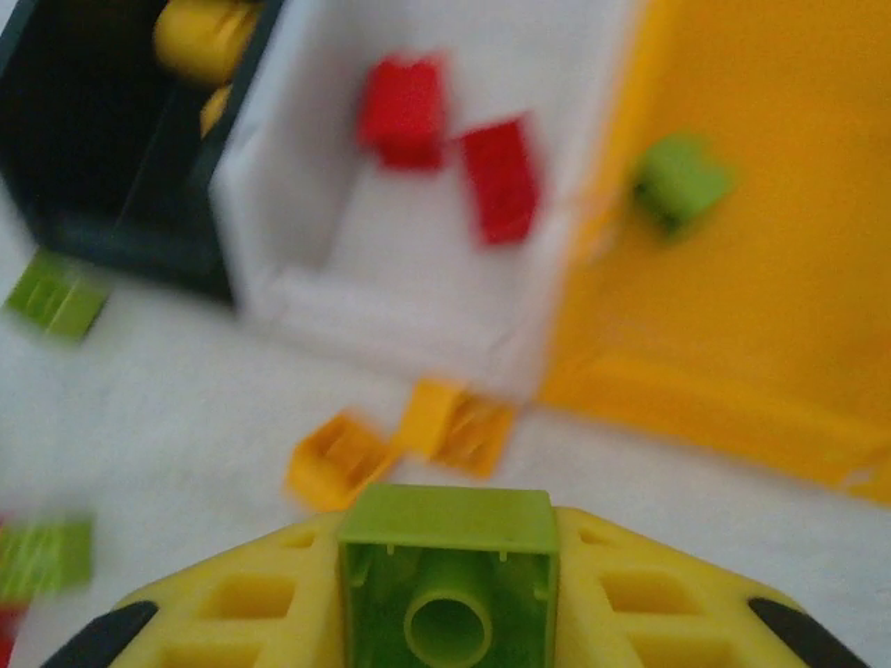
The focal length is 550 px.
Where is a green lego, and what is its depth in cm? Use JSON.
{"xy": [50, 298], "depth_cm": 26.2}
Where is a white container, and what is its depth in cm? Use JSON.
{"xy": [357, 258], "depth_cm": 25.4}
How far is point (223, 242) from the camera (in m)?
0.206
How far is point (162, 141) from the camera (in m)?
0.290
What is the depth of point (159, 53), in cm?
28.0
